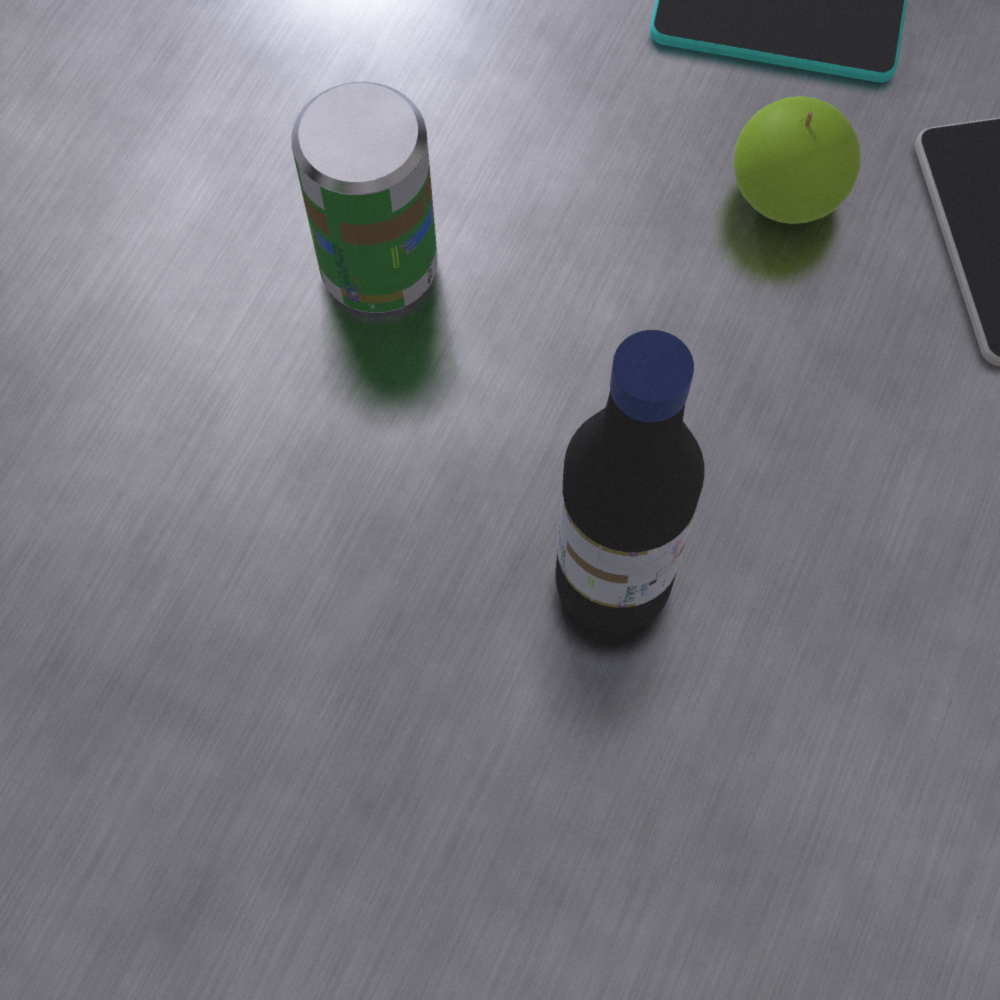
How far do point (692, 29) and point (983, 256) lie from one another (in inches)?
8.65

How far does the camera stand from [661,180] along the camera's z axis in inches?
33.67

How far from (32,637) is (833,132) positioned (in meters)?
0.49

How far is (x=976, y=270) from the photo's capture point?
2.695ft

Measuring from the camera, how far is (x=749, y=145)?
0.81 m

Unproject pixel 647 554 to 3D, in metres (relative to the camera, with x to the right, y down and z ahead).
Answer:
(0.064, 0.024, 0.650)

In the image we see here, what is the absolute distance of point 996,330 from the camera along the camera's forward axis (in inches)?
31.76

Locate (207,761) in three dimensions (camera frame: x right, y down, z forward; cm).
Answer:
(-14.3, 12.8, 72.8)

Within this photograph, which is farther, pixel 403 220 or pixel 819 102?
pixel 819 102

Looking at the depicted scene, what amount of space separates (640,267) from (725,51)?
155 millimetres

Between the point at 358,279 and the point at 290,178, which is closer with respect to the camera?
the point at 358,279

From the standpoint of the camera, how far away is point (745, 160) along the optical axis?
80.7cm

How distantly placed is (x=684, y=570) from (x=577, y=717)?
0.10m

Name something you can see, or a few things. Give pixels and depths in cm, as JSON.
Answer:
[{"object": "can", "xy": [367, 194], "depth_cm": 71.4}]

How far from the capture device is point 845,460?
0.79 m

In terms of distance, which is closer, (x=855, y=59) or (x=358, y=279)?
(x=358, y=279)

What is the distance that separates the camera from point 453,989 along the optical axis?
68.6 cm

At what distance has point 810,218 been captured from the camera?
816mm
